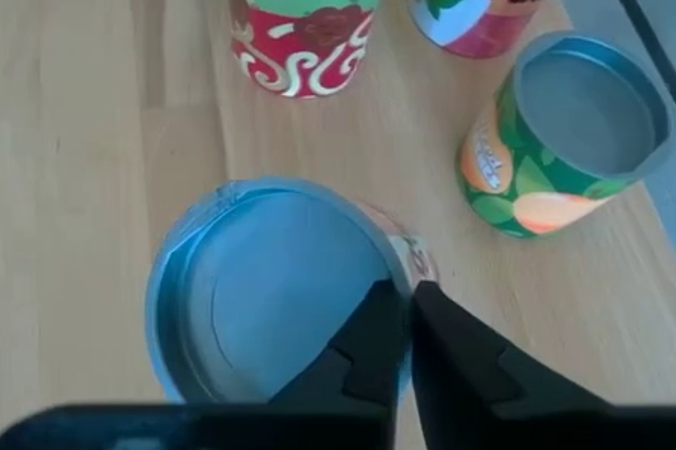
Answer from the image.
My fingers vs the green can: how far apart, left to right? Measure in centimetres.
right: 6.4 centimetres
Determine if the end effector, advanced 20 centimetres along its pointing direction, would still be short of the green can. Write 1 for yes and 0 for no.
0
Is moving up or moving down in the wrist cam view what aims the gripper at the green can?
up
